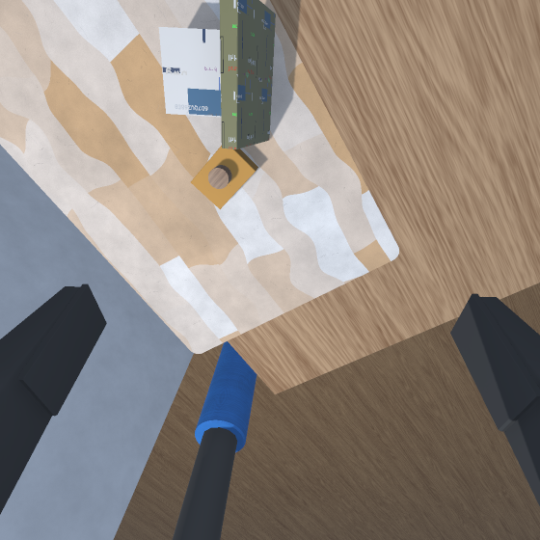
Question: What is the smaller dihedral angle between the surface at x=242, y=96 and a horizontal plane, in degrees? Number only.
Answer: 77

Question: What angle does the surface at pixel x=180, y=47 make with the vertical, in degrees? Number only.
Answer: 90

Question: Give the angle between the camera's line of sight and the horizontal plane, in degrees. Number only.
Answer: 62

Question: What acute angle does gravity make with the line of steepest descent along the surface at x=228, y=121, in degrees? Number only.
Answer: 77

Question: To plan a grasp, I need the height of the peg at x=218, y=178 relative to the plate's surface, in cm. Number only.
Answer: 1.7

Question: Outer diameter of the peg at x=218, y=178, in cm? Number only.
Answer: 2.2

